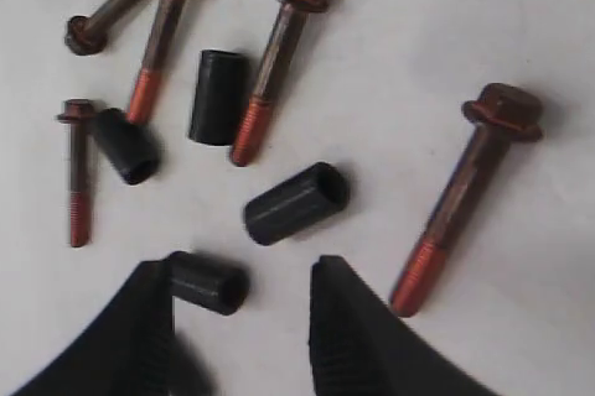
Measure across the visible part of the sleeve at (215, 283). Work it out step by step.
Real size ≈ 3.4 cm
Edge pixels: (171, 269), (248, 294)
Size in the image = √((248 − 171)² + (294 − 269)²) = 81 px
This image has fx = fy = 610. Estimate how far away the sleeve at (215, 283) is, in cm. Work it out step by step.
Depth = focal length × real size / size in the image = 610 × 3.4 / 81 = 25.6 cm
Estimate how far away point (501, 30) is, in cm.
17.7
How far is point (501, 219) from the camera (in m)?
0.176
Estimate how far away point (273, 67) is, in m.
0.215
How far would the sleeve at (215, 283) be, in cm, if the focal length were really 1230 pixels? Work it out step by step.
Depth = focal length × real size / size in the image = 1230 × 3.4 / 81 = 51.6 cm
